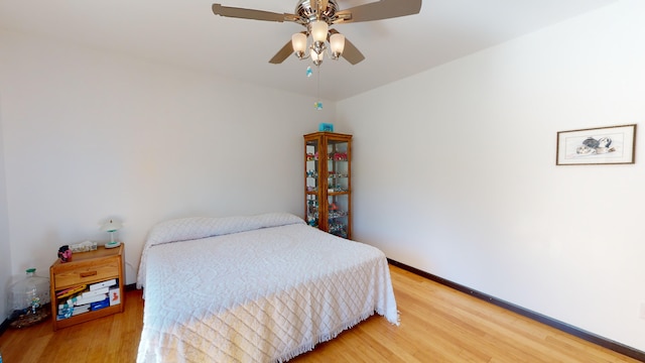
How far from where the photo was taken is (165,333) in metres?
1.18

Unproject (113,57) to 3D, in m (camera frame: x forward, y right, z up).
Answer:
(2.39, -2.06, 1.22)

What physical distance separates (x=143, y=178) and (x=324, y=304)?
7.44ft

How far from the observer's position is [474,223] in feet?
8.09

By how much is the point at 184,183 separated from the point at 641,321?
4.03 m

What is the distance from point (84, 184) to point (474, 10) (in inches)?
142

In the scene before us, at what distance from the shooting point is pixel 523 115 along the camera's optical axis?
6.94 feet

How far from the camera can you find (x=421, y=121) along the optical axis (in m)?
2.88

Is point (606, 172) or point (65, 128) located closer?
point (606, 172)

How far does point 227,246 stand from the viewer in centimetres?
233

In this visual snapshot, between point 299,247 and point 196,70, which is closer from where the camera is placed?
point 299,247

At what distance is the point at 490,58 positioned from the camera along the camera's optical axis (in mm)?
2283

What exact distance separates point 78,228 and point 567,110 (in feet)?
14.3

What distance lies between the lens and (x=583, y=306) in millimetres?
1858

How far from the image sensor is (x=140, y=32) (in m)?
2.03

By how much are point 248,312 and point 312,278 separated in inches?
18.2

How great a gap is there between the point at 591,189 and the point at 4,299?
15.2ft

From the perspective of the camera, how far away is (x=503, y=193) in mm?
2260

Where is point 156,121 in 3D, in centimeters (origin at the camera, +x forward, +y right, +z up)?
(262, -179, 65)

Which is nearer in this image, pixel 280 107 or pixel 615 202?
pixel 615 202

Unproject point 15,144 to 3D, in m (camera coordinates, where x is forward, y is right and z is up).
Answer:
(2.04, -2.58, 0.31)

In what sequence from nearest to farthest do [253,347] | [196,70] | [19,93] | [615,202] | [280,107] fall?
[253,347] < [615,202] < [19,93] < [196,70] < [280,107]

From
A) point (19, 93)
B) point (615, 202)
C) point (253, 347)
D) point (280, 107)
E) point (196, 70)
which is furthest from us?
point (280, 107)
